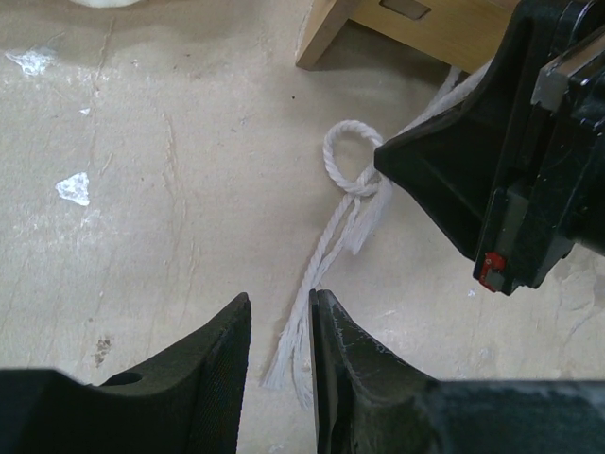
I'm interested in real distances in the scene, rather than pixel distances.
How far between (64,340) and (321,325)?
17.1cm

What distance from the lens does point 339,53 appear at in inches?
9.97

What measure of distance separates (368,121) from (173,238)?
5.48 inches

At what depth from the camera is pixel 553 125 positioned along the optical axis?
4.45 inches

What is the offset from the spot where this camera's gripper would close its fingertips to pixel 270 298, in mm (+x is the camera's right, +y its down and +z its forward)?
(-13, 17, 94)

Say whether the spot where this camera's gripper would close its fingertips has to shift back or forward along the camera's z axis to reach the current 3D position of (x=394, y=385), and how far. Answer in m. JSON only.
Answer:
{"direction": "back", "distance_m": 0.082}

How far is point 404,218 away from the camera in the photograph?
0.26m

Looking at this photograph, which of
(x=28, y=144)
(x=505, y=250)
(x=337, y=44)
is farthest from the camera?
(x=337, y=44)

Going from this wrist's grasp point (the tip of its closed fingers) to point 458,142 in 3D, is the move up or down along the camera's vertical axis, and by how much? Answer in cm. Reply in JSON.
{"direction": "up", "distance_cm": 5.8}

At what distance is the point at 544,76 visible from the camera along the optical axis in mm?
93

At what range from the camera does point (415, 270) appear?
0.873 ft

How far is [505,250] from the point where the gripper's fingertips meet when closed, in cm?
8.0

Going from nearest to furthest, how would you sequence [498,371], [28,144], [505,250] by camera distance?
1. [505,250]
2. [28,144]
3. [498,371]

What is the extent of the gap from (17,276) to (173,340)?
0.09m

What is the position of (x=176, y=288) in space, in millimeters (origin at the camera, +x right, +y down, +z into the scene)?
(-71, 34, 228)

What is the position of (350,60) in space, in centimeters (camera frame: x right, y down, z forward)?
(3.0, -10.5, 25.5)

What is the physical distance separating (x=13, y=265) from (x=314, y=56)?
19.6 cm

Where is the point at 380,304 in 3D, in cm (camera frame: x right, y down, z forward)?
(5.0, 4.9, 26.0)

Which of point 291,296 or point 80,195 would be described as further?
point 291,296

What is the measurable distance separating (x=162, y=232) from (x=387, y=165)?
0.13 metres

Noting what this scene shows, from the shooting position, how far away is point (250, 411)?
23.9 centimetres

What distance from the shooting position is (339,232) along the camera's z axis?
253 mm

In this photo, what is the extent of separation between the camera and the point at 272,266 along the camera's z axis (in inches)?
9.54

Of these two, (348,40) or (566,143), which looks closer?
(566,143)

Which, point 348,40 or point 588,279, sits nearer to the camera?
point 348,40

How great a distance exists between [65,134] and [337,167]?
0.15m

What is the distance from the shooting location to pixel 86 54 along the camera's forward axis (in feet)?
0.71
